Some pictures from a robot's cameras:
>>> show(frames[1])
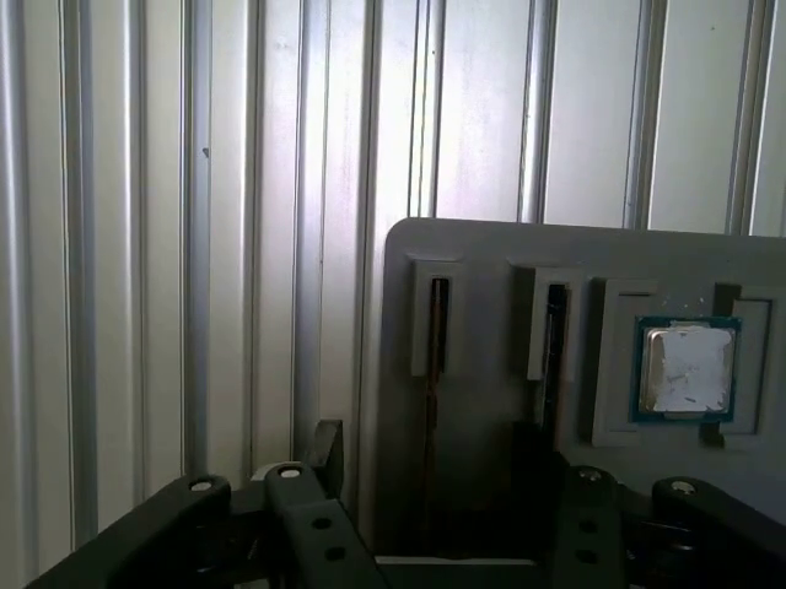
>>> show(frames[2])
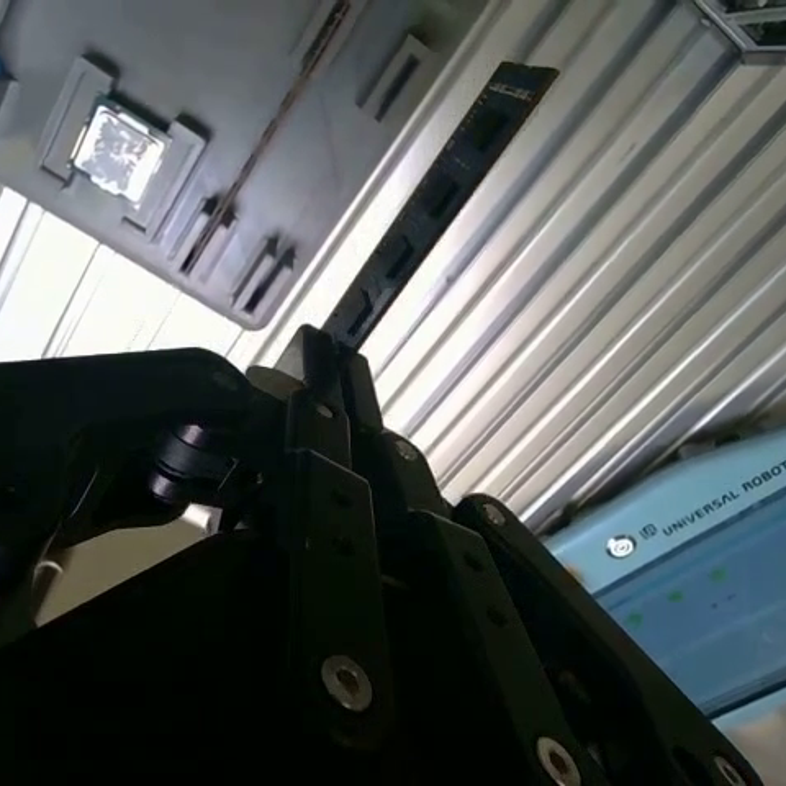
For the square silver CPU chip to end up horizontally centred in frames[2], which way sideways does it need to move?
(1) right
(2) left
(1)
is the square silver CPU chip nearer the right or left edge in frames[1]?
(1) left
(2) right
(2)
